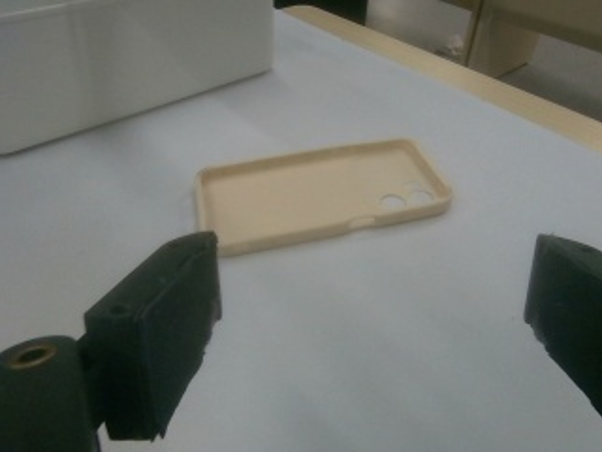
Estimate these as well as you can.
From the camera, how far is the beige case at (x=324, y=193)? Use a full sentence.
=> The scene depth at the beige case at (x=324, y=193) is 11.3 inches.
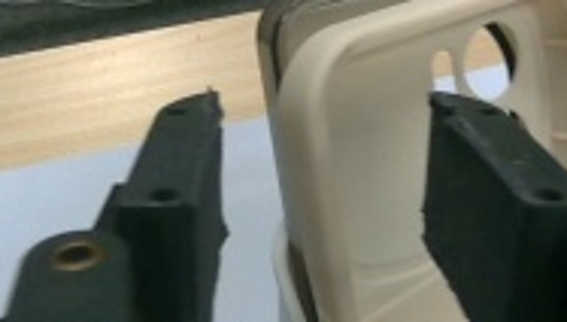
From the camera, how far is the case at (x=389, y=177)? Use a full sentence.
=> The scene depth at the case at (x=389, y=177) is 5.4 inches.
